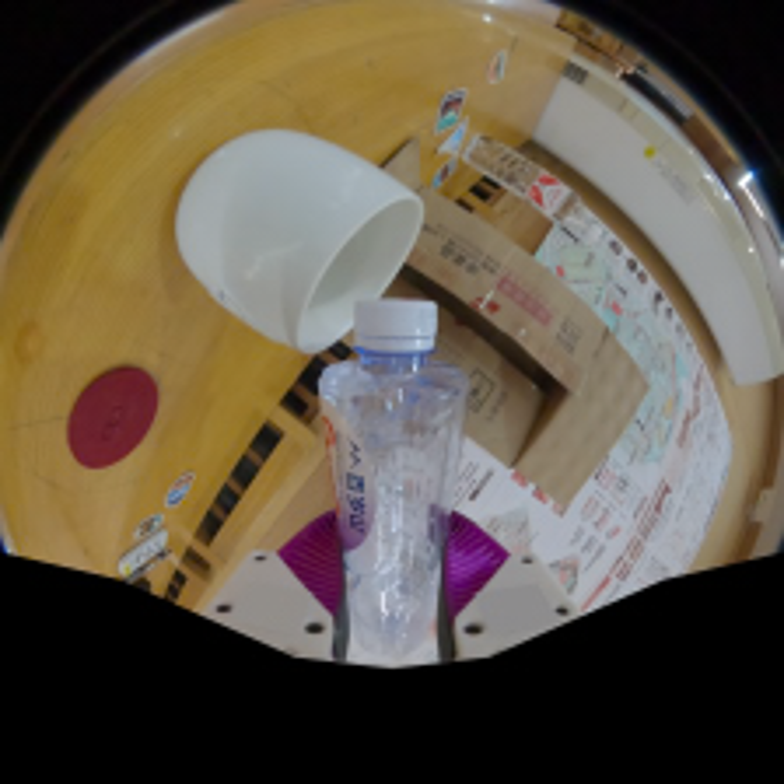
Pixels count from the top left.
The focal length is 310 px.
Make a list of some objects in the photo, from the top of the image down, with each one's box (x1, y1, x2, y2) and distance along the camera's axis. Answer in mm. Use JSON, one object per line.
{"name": "brown cardboard box", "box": [410, 192, 606, 396], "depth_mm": 315}
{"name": "brown cardboard box", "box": [385, 276, 542, 466], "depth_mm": 356}

